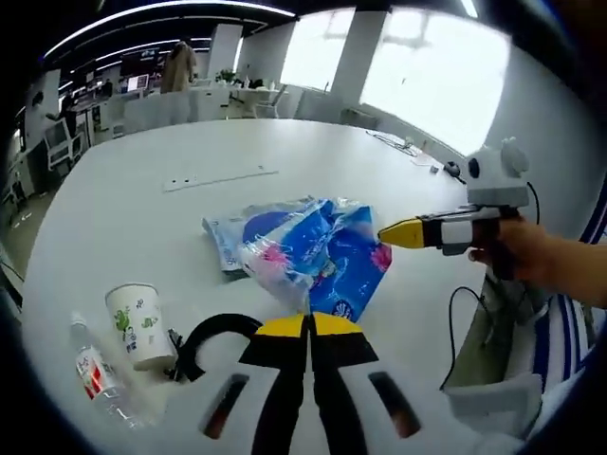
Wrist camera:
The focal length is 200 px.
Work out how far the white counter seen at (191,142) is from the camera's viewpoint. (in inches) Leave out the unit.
22.0
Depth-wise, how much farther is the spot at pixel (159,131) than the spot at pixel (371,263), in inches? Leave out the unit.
17.0
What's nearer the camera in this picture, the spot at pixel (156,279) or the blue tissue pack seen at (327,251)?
blue tissue pack seen at (327,251)
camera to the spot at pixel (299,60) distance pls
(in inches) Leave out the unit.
119.1
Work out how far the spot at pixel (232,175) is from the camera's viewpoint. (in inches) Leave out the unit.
17.6
